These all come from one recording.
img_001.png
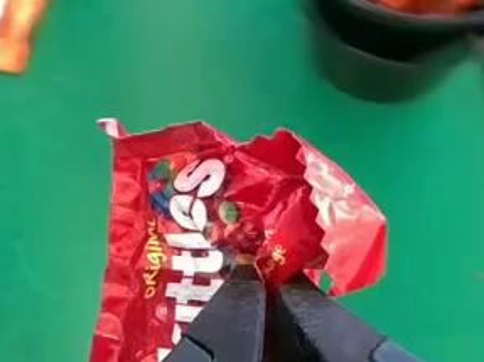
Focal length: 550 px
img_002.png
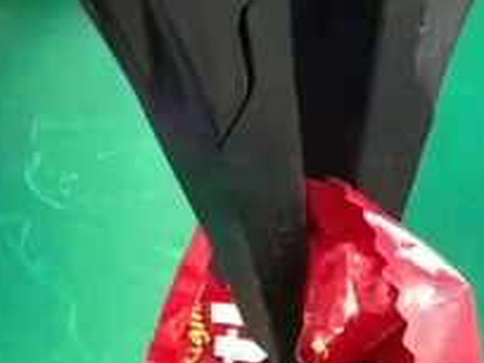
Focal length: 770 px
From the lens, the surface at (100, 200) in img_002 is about 469 mm away.
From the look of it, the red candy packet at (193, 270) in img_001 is 113 mm from the camera.
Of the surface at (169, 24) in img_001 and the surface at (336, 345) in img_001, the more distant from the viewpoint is the surface at (169, 24) in img_001.
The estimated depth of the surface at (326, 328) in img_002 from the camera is 99 mm.
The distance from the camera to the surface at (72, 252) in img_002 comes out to 453 mm.
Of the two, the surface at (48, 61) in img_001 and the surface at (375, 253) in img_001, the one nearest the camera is the surface at (375, 253) in img_001.
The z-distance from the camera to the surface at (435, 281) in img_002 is 97 mm.
